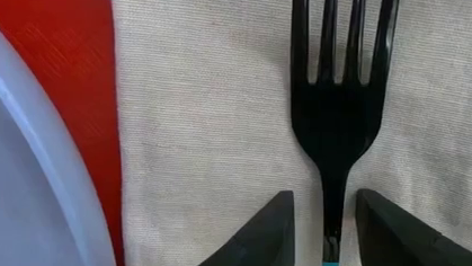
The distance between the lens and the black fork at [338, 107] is 0.104 metres.
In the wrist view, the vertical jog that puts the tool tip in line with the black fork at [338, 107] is 0.029 metres up.
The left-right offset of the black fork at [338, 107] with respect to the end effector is 0.003 metres right.
